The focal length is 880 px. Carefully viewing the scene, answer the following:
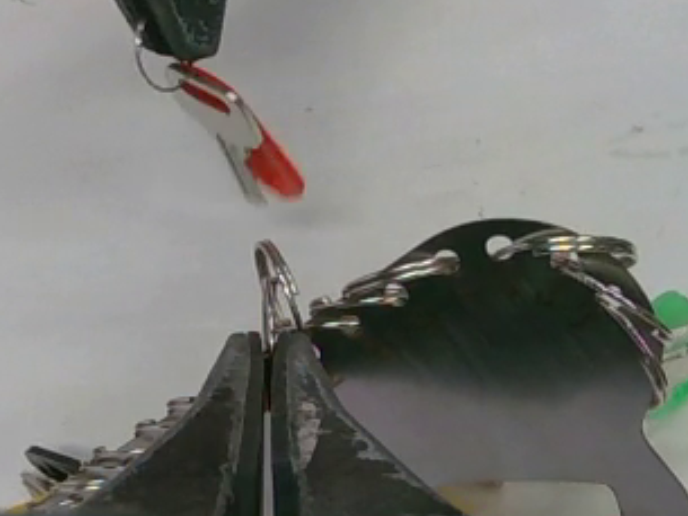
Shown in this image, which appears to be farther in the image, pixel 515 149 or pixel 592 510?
pixel 515 149

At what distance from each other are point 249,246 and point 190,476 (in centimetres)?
17.9

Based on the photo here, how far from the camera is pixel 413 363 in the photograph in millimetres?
147

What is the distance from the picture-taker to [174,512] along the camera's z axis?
0.249 ft

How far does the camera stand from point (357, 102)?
271 mm

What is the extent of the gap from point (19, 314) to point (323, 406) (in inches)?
8.18

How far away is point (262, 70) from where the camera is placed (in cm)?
29.3

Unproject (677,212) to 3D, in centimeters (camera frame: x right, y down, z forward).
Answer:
(8.0, -1.1, 21.7)

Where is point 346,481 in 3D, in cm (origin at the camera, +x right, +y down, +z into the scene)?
(0.0, 2.1, 8.5)

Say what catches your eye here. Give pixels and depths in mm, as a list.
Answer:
- red-tagged key (242, 140): 193 mm

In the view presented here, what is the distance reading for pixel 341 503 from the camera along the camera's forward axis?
0.261 ft

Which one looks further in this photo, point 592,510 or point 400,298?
point 592,510

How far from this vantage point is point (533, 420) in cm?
14.6

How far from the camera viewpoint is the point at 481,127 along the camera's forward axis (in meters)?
0.250

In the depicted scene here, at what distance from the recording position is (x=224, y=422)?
0.334 feet

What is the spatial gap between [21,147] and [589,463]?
0.254 metres

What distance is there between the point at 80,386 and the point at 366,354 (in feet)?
0.477

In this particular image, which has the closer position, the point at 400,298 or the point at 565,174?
the point at 400,298
